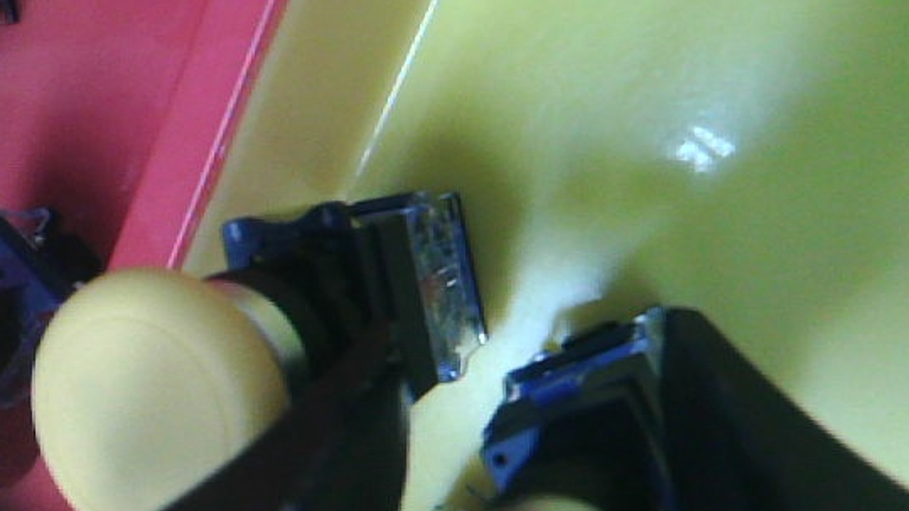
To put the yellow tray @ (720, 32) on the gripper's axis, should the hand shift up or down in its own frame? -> Up.
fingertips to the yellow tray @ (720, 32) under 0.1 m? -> Yes.
